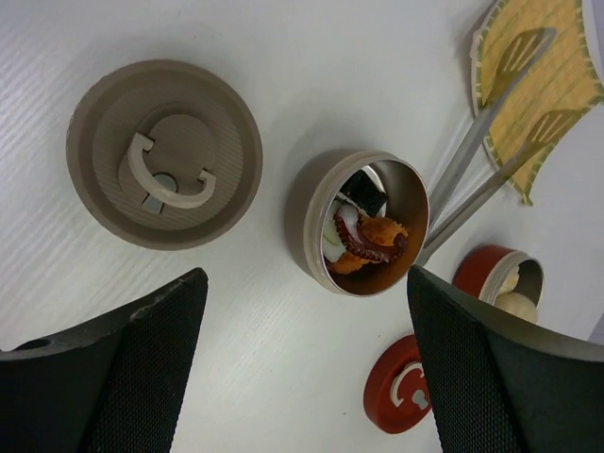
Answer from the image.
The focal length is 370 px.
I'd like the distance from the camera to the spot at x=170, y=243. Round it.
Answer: 24 centimeters
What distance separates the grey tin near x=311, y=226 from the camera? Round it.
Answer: 25 centimeters
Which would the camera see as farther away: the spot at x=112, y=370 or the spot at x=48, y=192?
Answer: The spot at x=48, y=192
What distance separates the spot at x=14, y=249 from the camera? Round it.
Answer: 21 centimeters
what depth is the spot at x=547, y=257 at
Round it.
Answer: 56 centimeters
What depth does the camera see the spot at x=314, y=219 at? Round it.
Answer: 25 centimeters
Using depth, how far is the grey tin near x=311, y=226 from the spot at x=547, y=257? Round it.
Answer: 48 centimeters
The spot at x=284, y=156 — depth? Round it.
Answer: 28 centimeters
